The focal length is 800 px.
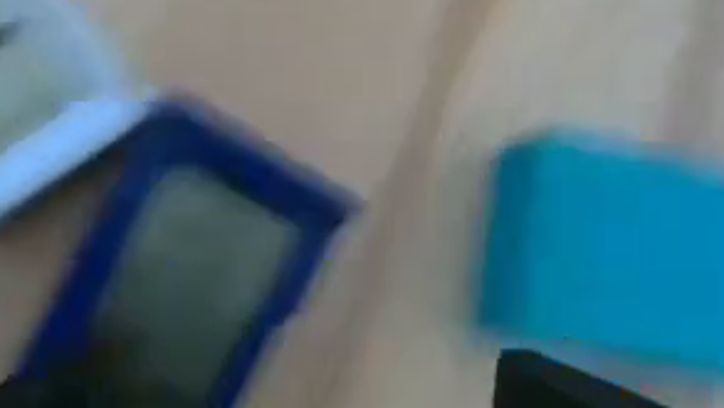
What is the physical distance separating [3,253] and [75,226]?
12 millimetres

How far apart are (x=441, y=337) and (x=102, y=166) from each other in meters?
0.07

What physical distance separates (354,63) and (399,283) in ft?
0.13

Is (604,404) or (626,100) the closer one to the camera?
(604,404)

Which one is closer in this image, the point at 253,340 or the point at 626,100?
the point at 253,340

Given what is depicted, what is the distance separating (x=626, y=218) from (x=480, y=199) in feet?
0.08

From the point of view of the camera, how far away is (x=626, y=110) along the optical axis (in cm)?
16.8

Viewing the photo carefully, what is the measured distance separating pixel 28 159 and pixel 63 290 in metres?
0.02

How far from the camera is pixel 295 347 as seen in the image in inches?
5.38

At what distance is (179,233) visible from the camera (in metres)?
0.12

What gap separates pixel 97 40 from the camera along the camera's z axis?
127 millimetres

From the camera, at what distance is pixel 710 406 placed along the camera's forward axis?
17.0cm

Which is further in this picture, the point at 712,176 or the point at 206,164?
the point at 712,176

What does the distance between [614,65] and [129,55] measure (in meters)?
0.09

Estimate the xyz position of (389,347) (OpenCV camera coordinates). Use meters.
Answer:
(0.004, 0.025, 0.144)

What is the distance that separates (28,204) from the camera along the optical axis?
121 mm

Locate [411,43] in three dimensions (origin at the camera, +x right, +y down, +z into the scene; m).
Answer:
(0.008, -0.029, 0.151)

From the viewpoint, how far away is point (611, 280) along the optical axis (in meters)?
0.14

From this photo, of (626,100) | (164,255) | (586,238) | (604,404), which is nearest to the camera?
(604,404)

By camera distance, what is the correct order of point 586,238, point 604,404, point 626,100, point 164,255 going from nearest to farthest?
point 604,404, point 164,255, point 586,238, point 626,100

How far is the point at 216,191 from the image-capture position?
0.403ft

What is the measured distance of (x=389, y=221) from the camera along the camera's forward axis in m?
0.15

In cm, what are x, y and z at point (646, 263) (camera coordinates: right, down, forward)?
(4.7, 1.0, 14.5)
